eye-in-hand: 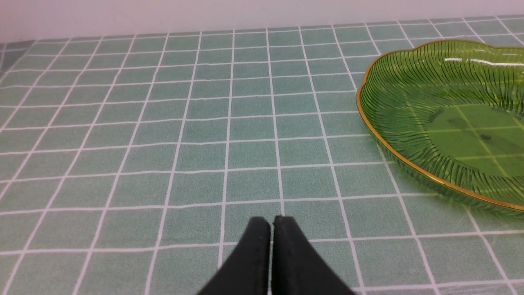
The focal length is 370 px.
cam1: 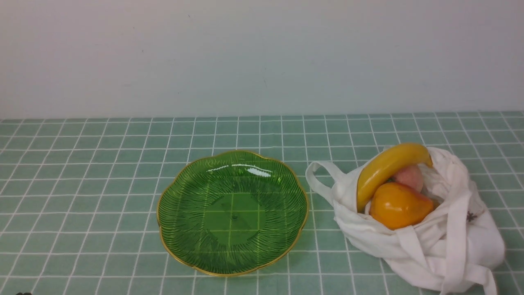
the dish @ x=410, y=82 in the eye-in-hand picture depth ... 0.428 m
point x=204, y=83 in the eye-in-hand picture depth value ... 0.446 m
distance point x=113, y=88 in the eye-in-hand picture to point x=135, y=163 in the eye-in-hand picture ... 0.144 m
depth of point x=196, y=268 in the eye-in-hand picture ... 0.258 m
